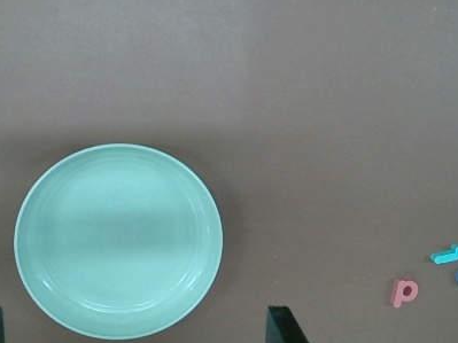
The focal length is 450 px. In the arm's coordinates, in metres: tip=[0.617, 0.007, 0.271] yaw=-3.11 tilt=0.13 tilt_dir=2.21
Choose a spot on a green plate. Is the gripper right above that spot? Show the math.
Green plate: pixel (118, 242)
Where the gripper would land: (132, 160)
Error right in the image ~ -0.017 m
Error up in the image ~ -0.085 m
Image right, in the arm's axes = (cos(yaw), sin(yaw)) = (cos(-3.11), sin(-3.11)) = (-1.000, -0.032)
Image up, in the arm's axes = (-sin(yaw), cos(yaw)) = (0.032, -1.000)
Move = error right * image right + error up * image up = -0.017 * (-1.000, -0.032) + (-0.085) * (0.032, -1.000) = (0.014, 0.086) m
New position = tip + move = (0.617, 0.007) + (0.014, 0.086) = (0.631, 0.093) m
Distance to move = sqrt(0.014**2 + 0.086**2) = 0.087 m
Lined up (within 0.02 m)? 0.087 >= 0.02, so no
